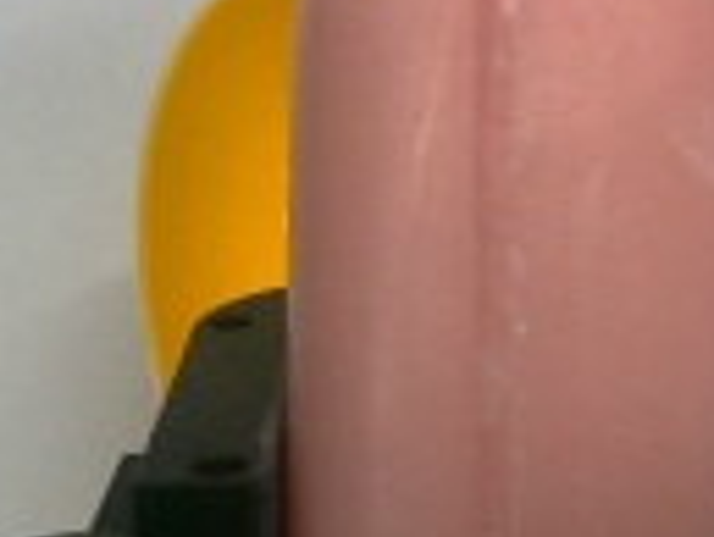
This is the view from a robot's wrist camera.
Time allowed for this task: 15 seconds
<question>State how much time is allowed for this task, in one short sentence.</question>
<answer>The time allowed for this task is 15 seconds.</answer>
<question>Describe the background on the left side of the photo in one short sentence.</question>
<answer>The background is a plain, pale grey surface.</answer>
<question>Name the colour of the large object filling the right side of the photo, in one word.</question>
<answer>Pink</answer>
<question>So how far away from us is the spot near (523, 478) in this picture?</question>
<answer>~2.6 inches.</answer>
<question>The spot near (523, 478) to the spot at pixel (600, 207), how far?</question>
<answer>~0.6 inches.</answer>
<question>What's nearer the camera in this picture, the spot at pixel (606, 113) or the spot at pixel (202, 80)?</question>
<answer>The spot at pixel (606, 113).</answer>
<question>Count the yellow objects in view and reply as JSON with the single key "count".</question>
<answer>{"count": 1}</answer>
